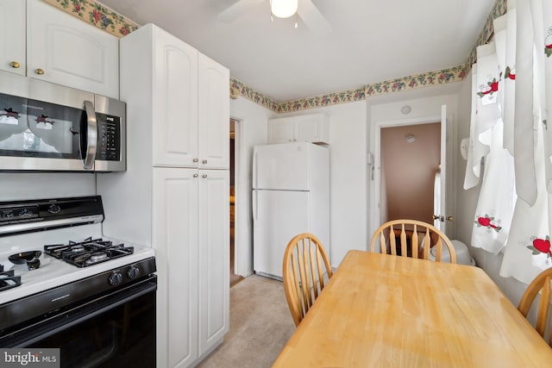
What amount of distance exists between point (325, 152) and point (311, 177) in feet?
1.85

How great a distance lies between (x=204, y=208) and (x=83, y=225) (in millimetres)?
727

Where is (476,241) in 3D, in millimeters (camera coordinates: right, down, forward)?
(1249, 360, 1537)

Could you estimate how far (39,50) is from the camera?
4.09 ft

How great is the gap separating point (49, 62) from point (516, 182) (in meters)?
2.23

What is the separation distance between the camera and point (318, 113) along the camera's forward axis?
11.3 ft

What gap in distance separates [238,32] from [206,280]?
1.94m

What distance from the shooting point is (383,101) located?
128 inches

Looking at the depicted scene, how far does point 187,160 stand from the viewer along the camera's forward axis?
158 centimetres

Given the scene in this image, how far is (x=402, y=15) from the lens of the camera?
5.86 feet

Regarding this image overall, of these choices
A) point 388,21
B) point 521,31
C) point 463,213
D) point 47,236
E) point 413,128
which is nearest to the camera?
point 521,31

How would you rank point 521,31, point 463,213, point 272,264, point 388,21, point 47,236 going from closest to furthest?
1. point 521,31
2. point 47,236
3. point 388,21
4. point 463,213
5. point 272,264

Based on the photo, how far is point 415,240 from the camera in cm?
170

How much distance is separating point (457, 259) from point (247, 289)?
2098 mm

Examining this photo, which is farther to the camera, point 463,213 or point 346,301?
point 463,213

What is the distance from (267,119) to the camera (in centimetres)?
361

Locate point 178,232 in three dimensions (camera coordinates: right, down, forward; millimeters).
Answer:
(-604, 298, 1522)

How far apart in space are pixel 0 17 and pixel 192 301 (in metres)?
1.75

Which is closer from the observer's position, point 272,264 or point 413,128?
point 272,264

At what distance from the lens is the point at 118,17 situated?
5.91 feet

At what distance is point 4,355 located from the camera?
873 mm

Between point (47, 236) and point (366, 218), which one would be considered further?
point (366, 218)

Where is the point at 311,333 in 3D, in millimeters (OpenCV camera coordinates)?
(113, 476, 782)
